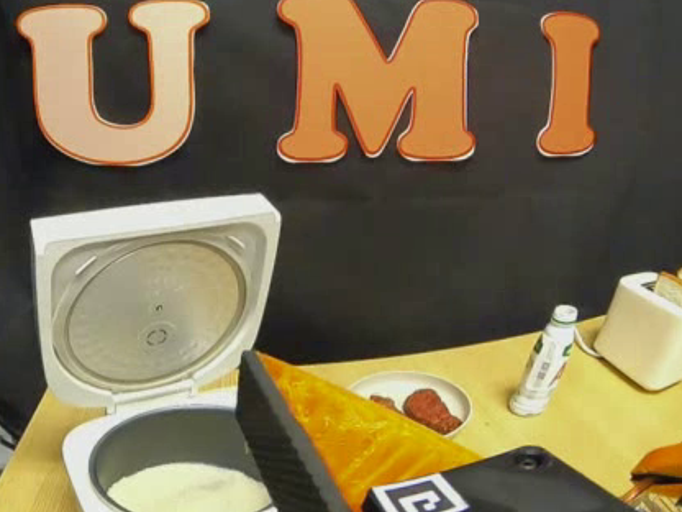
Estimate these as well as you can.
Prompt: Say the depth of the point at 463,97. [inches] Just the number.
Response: 34.5

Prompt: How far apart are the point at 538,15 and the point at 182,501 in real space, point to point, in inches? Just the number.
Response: 39.9

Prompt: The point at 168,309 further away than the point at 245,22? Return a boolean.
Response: False

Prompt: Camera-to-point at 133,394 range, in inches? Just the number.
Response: 19.8

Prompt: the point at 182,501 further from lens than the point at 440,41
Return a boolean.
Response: False

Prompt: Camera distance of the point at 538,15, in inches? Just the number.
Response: 33.9

